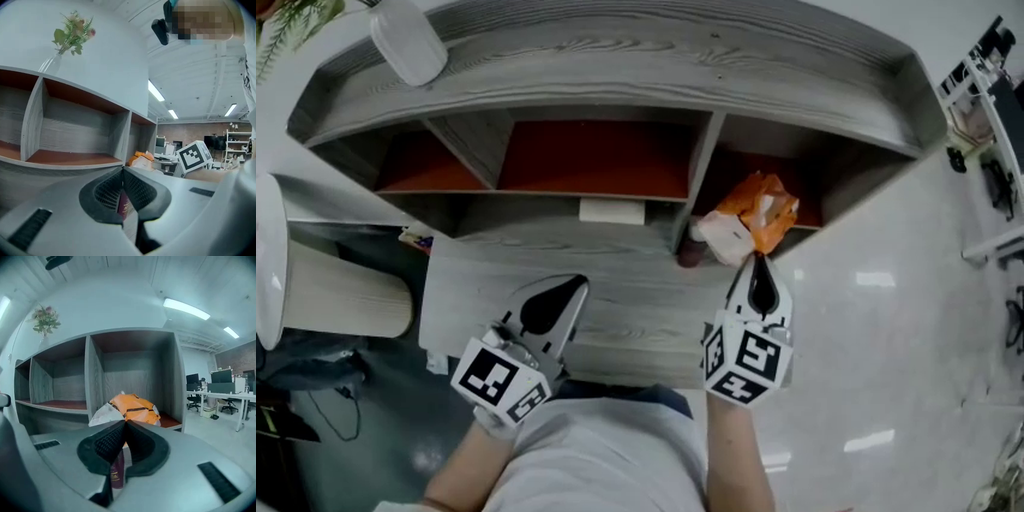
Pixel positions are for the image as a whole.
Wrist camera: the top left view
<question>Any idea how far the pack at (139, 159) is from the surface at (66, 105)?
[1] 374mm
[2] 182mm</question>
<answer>[1] 374mm</answer>
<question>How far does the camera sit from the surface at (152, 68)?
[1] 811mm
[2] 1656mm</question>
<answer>[2] 1656mm</answer>
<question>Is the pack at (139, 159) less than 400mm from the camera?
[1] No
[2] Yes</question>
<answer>[2] Yes</answer>
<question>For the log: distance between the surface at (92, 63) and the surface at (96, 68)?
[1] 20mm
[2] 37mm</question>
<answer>[2] 37mm</answer>
